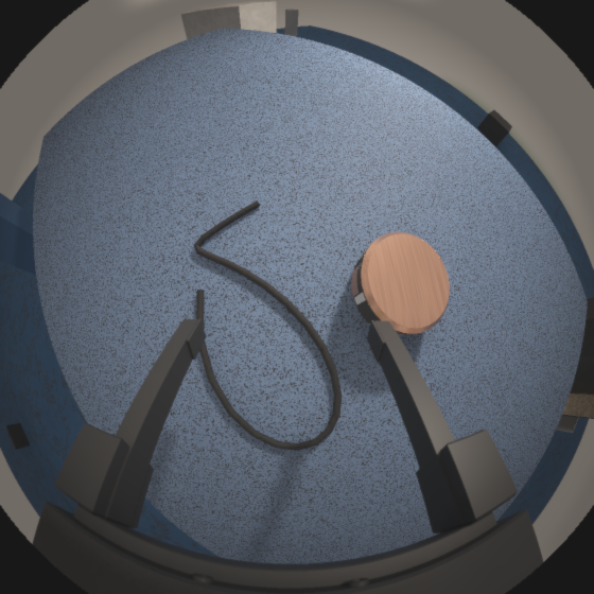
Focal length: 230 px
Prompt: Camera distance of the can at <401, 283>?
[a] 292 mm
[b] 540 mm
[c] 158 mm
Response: c

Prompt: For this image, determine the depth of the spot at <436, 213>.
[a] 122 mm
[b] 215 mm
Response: b

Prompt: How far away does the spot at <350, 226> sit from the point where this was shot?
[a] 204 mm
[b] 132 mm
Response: a

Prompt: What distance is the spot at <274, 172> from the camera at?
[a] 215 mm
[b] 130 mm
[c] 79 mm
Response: a

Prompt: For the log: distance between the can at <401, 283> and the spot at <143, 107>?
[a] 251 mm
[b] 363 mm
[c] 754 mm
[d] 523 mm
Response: d

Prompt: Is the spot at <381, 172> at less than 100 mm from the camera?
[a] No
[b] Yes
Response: a

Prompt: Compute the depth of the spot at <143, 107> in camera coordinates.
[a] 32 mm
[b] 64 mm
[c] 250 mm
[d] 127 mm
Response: c

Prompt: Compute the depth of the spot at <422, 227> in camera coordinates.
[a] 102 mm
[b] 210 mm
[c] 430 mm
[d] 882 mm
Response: b

